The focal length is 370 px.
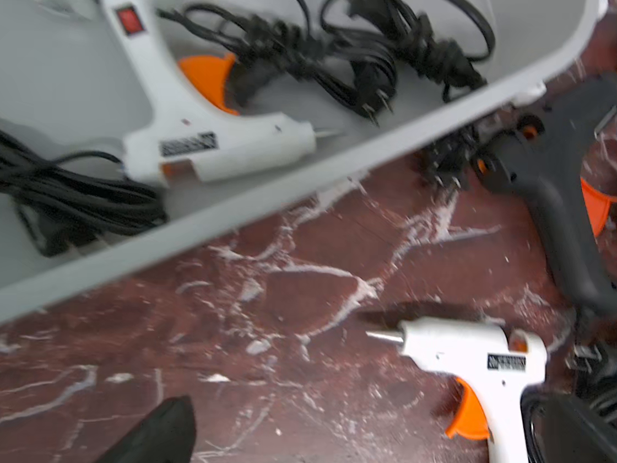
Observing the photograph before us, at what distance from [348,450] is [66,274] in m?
0.18

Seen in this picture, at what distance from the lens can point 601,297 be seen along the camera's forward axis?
229mm

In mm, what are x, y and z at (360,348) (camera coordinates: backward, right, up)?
(-243, 36, -70)

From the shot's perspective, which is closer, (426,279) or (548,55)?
(548,55)

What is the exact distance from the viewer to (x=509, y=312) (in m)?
0.26

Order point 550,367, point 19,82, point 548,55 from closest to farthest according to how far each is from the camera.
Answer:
point 548,55
point 19,82
point 550,367

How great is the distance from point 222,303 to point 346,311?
7.6 cm

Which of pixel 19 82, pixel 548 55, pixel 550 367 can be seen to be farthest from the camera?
pixel 550 367

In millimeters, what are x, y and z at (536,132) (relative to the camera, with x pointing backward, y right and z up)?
(-241, 166, 67)

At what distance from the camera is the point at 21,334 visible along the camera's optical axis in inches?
8.91

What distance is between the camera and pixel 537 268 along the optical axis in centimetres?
26.1

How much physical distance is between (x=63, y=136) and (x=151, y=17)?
0.266 feet

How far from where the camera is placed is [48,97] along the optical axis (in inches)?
9.15

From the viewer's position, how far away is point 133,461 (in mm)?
82

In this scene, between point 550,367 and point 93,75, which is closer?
point 93,75

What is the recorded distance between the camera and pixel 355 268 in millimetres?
247

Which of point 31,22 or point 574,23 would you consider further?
point 31,22

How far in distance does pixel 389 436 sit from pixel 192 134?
210mm

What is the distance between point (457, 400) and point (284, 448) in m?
0.12

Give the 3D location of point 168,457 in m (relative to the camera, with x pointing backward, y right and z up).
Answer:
(-0.095, -0.031, -0.048)

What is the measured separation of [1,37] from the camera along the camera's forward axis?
0.23 meters

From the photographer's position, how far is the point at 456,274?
25.4 centimetres

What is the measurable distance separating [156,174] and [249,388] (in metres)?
0.13
